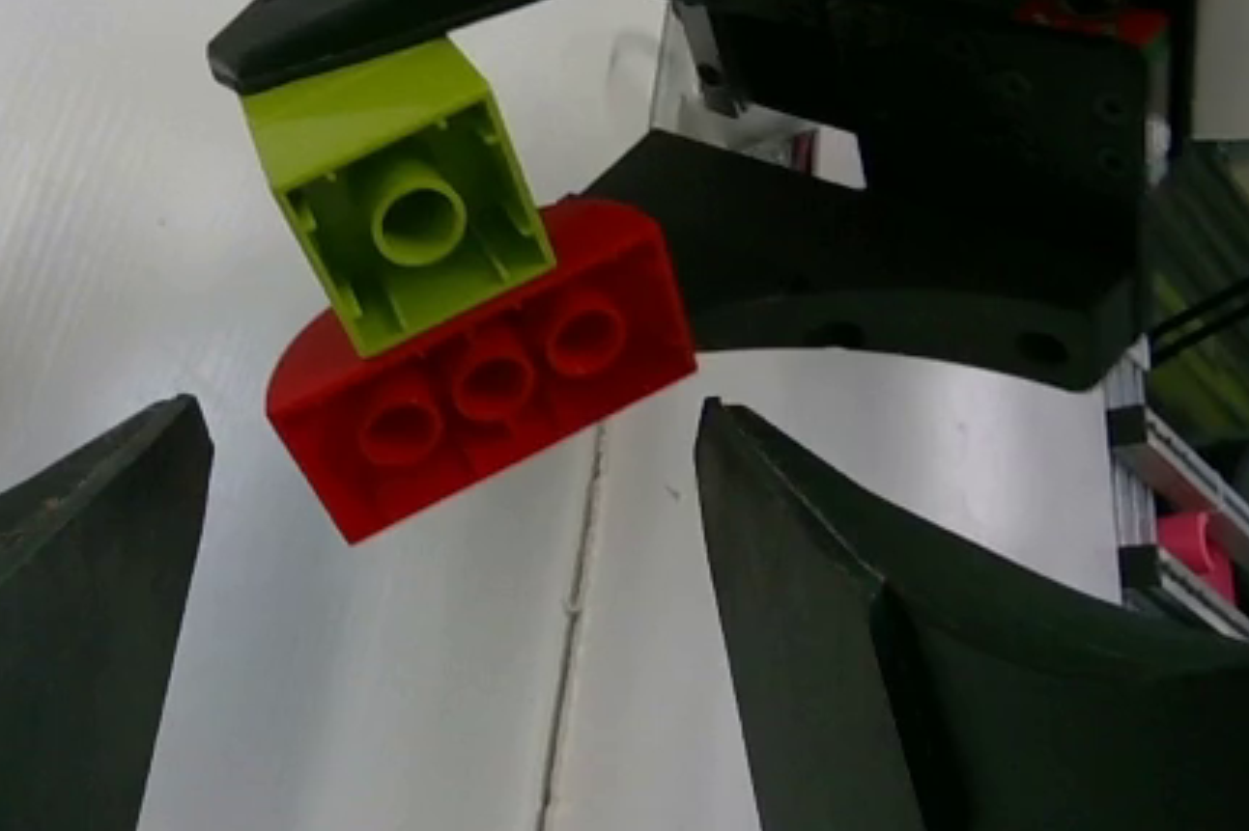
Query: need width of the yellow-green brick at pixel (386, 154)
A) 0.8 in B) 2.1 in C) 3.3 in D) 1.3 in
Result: D)
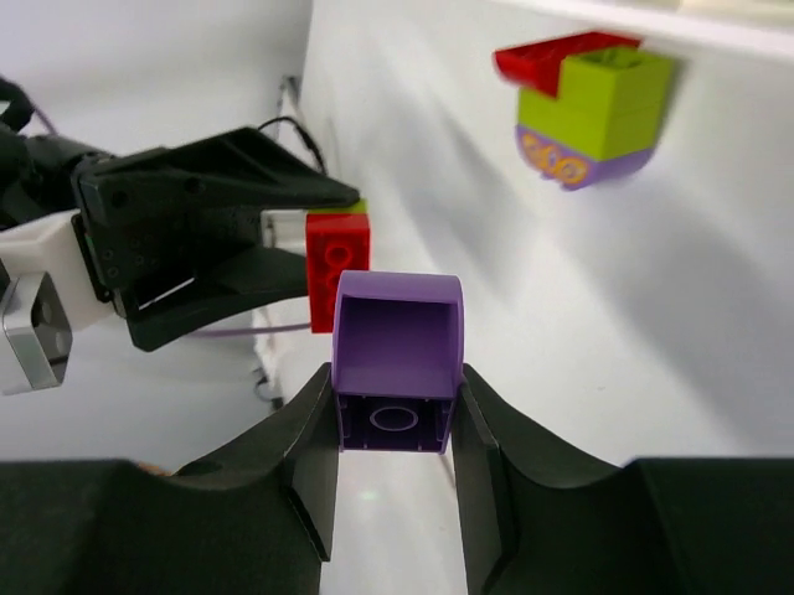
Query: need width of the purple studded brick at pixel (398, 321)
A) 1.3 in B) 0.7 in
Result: A)
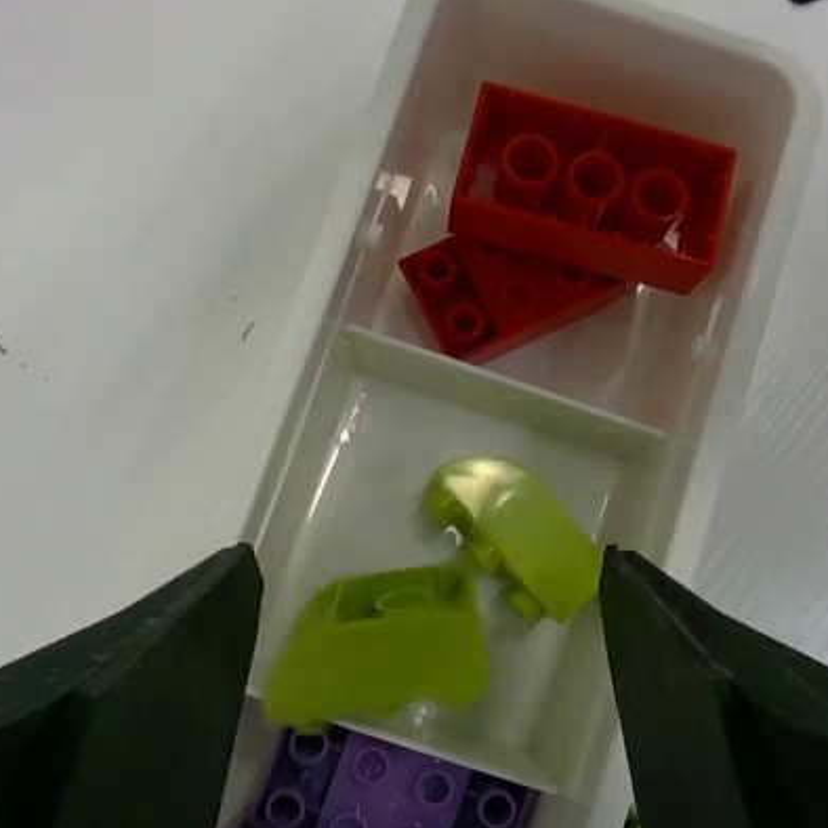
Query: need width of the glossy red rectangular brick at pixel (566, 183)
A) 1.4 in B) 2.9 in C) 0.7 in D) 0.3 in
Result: A)
